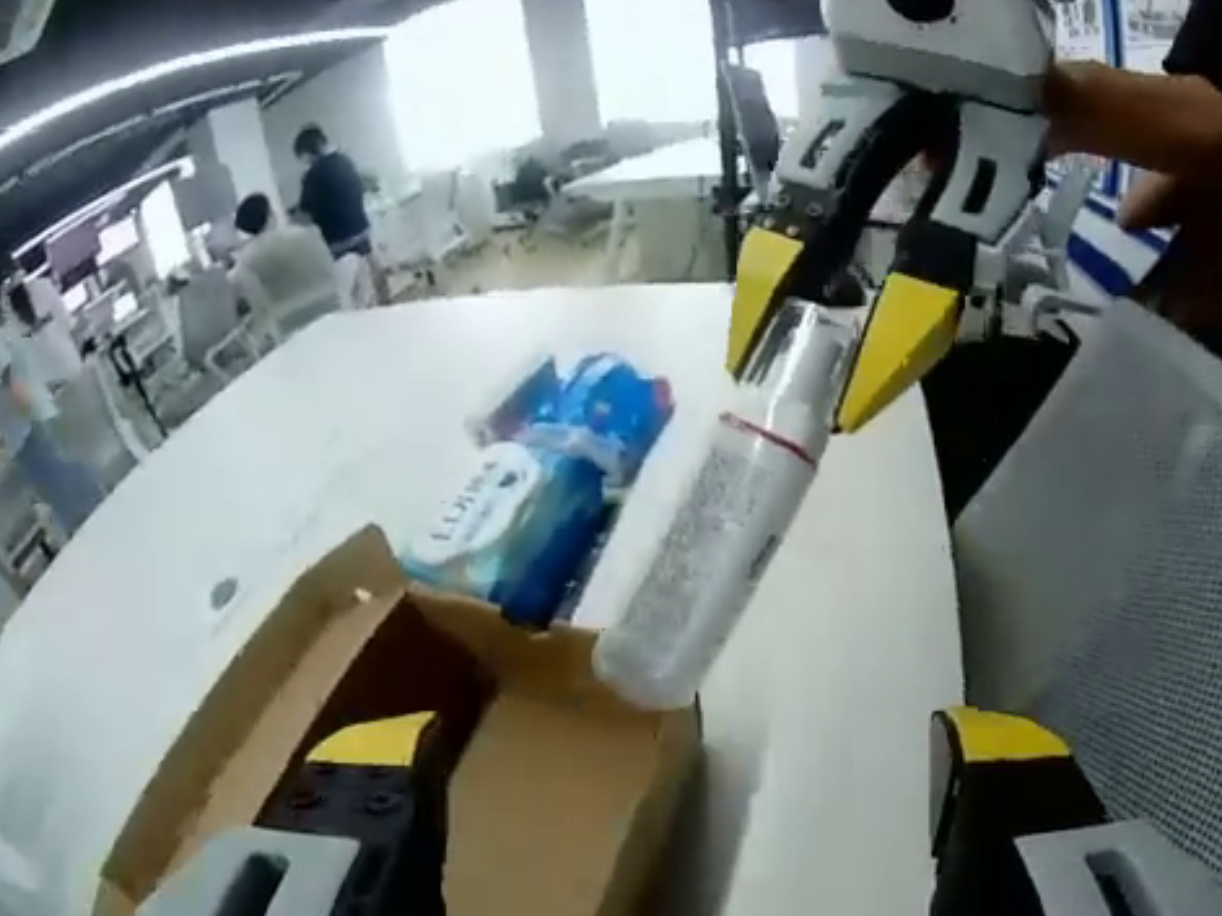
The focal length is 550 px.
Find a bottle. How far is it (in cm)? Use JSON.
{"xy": [706, 543], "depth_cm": 13.9}
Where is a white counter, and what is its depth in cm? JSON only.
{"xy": [291, 504], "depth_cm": 47.5}
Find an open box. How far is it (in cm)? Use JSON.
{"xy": [486, 790], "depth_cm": 25.1}
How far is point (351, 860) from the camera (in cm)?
5.3
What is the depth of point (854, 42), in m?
0.132
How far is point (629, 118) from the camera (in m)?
4.069
